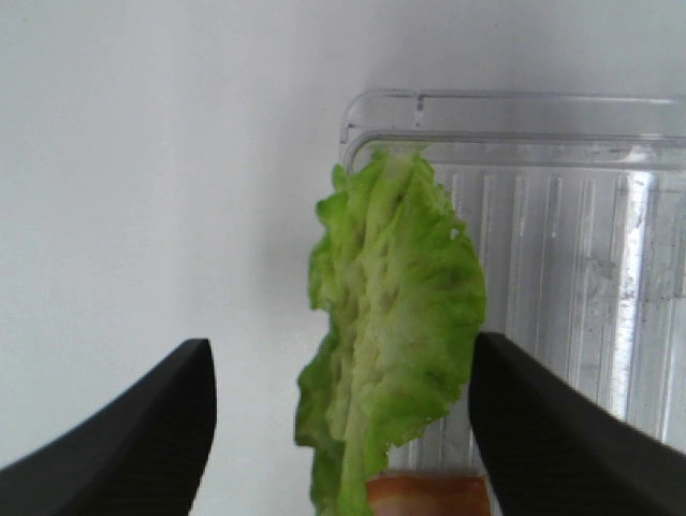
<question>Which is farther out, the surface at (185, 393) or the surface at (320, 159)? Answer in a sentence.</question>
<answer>Of the surface at (185, 393) and the surface at (320, 159), the one sitting further away is the surface at (320, 159).</answer>
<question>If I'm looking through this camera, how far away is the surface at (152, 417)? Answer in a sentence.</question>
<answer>The surface at (152, 417) lies at roughly 86 millimetres from the camera.</answer>
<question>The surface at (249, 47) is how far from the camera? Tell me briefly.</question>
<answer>The surface at (249, 47) sits 181 millimetres from the camera.</answer>
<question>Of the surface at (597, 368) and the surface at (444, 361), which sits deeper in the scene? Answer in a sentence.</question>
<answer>Given the surface at (597, 368) and the surface at (444, 361), the farther one from the lens is the surface at (597, 368).</answer>
